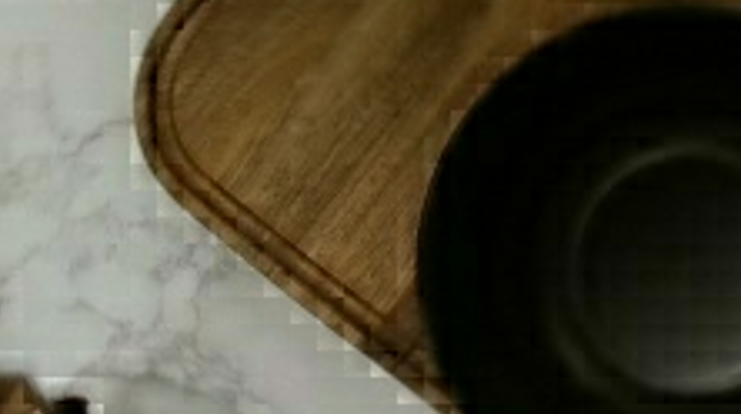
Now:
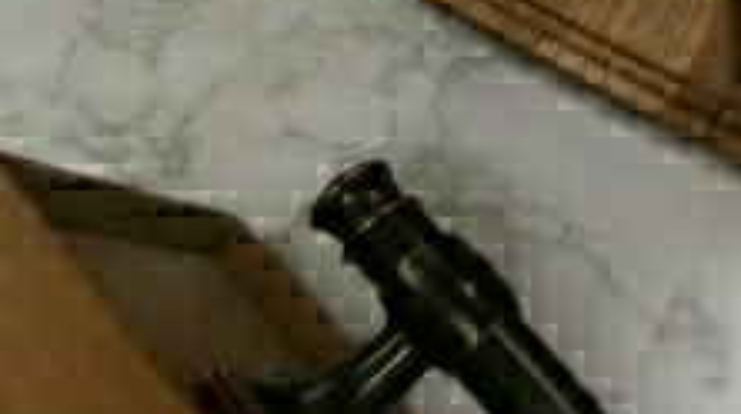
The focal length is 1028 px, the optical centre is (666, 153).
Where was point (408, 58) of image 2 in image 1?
[182, 255]
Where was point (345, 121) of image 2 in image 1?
[124, 302]
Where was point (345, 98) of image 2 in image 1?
[128, 281]
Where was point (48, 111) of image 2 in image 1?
out of view
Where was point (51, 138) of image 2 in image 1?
out of view
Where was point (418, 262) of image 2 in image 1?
out of view
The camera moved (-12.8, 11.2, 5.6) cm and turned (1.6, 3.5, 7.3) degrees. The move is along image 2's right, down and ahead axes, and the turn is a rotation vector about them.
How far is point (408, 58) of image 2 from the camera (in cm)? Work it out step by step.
In image 1: (182, 255)
Lens distortion: small
With the camera's turn undone = (182, 255) rotated by (-1.6, -3.5, -7.3) degrees = (120, 355)
Shift in y = 355 - 58 = 297 px
Pixels from centre = 355 - 153 = 202 px
Depth = (focal length * move down - pixels from centre * move ahead) / shift = (1028 * 11.2 - 202 * 5.6) / 297 = (11513.6 - 1131.2) / 297 = 10382.4 / 297 = 35.0 cm
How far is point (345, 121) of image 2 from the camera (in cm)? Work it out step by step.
In image 1: (124, 302)
Lens distortion: small
With the camera's turn undone = (124, 302) rotated by (-1.6, -3.5, -7.3) degrees = (64, 412)
Shift in y = 412 - 121 = 291 px
Pixels from centre = 412 - 153 = 259 px
Depth = (focal length * move down - pixels from centre * move ahead) / shift = (1028 * 11.2 - 259 * 5.6) / 291 = (11513.6 - 1450.4) / 291 = 10063.2 / 291 = 34.6 cm
